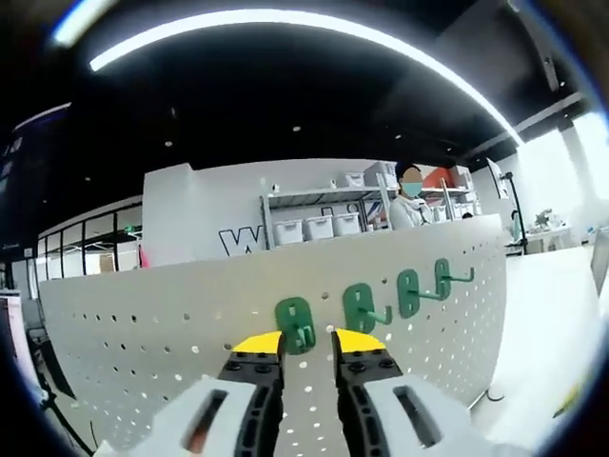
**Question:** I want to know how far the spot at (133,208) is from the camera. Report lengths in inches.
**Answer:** The spot at (133,208) sits about 99.2 inches away.

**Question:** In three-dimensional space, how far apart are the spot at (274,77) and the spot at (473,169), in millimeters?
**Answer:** I'd say 5036 millimeters.

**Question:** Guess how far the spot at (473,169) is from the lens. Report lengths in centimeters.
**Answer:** Estimated at 358.2 centimeters.

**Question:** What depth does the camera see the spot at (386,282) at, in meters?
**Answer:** About 0.154 meters from the camera.

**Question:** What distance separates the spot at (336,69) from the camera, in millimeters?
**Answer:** Roughly 1456 millimeters.

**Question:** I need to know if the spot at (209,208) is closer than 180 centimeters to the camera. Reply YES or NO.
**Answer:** NO

